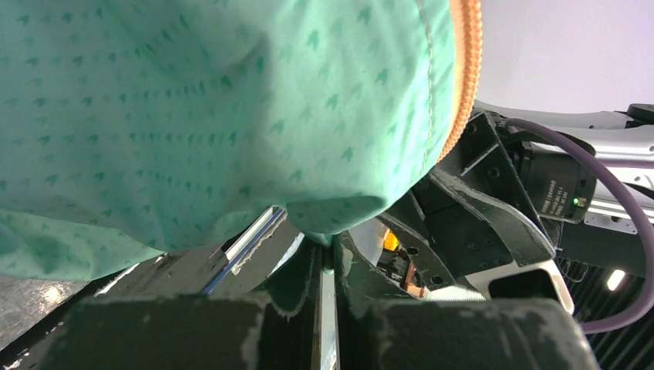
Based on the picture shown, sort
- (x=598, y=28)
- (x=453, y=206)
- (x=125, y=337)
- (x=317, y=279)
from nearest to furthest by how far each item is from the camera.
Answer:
(x=125, y=337)
(x=317, y=279)
(x=453, y=206)
(x=598, y=28)

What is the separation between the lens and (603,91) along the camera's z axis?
66.3 cm

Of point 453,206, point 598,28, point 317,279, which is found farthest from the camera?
point 598,28

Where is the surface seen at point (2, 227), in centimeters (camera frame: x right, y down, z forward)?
(-11.5, 1.4, 11.5)

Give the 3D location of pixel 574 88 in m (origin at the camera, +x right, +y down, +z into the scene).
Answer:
(0.498, -0.201, 0.677)

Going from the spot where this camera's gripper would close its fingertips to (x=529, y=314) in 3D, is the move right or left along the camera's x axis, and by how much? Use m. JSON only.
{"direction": "right", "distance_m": 0.021}

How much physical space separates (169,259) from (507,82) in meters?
0.753

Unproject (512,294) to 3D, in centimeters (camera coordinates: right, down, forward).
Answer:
(12.8, 7.7, 23.4)

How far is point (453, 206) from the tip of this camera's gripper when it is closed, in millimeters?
110

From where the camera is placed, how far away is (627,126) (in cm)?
40.4

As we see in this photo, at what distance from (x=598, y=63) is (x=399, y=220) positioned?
70.9 centimetres

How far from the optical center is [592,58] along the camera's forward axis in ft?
2.105

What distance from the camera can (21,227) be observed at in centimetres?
11.9

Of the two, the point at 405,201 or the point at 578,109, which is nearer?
the point at 405,201

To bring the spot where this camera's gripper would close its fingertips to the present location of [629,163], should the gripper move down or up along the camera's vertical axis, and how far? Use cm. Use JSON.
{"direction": "up", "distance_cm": 4.3}

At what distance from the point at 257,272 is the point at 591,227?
0.924 m

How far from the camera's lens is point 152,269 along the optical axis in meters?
0.187

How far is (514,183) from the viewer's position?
19.7 cm

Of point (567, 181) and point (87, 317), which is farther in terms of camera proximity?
point (567, 181)

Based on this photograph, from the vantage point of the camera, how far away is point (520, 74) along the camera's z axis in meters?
0.698

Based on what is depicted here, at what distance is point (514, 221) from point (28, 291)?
23.0 centimetres

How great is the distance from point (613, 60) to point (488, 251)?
0.665m

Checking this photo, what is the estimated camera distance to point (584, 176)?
0.250 metres

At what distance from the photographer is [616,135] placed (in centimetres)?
37.2

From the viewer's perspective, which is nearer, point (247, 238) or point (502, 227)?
point (502, 227)

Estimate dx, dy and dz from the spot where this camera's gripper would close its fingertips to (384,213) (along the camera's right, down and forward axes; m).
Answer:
(0.030, -0.003, 0.032)

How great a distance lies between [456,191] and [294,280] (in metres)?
0.113
